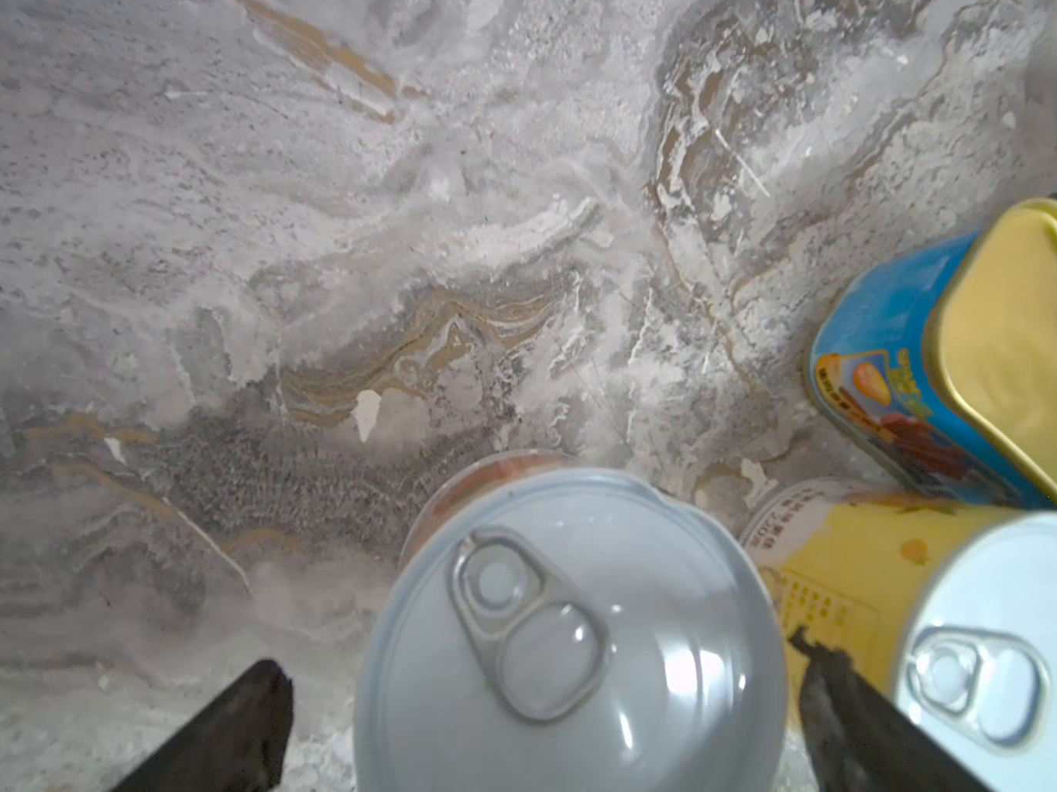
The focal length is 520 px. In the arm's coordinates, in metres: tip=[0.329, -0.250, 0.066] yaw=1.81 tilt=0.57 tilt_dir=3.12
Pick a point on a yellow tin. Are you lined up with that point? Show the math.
Yellow tin: at (1033, 395)
Where the gripper would land: (536, 686)
Gap right in the image ≈ 0.121 m
Gap up in the image ≈ 0.051 m
Image right, in the arm's axes = (cos(yaw), sin(yaw)) = (cos(1.81), sin(1.81)) = (-0.237, 0.972)
Image up, in the arm's axes = (-sin(yaw), cos(yaw)) = (-0.972, -0.237)
Move = gap right × image right + gap up × image up = 0.121 × (-0.237, 0.972) + 0.051 × (-0.972, -0.237) = (-0.078, 0.106) m
Target = tip + move = (0.329, -0.250) + (-0.078, 0.106) = (0.251, -0.144) m
Length of the move = √((-0.078)² + 0.106²) = 0.132 m
Lined up (within 0.02 m)? 0.132 ≥ 0.02, so no
